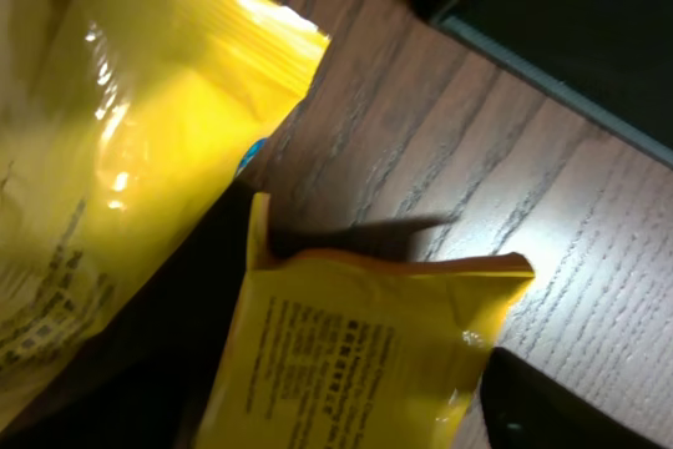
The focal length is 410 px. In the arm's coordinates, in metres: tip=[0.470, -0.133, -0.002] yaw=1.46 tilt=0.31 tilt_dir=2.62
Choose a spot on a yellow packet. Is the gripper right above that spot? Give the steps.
Yellow packet: at (360, 341)
Going straight down, the gripper lands at: (325, 368)
Error right in the image: about 0.004 m
Error up in the image: about 0.018 m
Image right, in the arm's axes = (cos(yaw), sin(yaw)) = (cos(1.46), sin(1.46)) = (0.111, 0.994)
Image up, in the arm's axes = (-sin(yaw), cos(yaw)) = (-0.994, 0.111)
Move = error right * image right + error up * image up = 0.004 * (0.111, 0.994) + 0.018 * (-0.994, 0.111) = (-0.017, 0.006) m
Goal = tip + move = (0.470, -0.133) + (-0.017, 0.006) = (0.453, -0.127) m
Length of the move = sqrt((-0.017)^2 + 0.006^2) = 0.018 m
Lined up (within 0.02 m)? 0.018 < 0.02, so yes
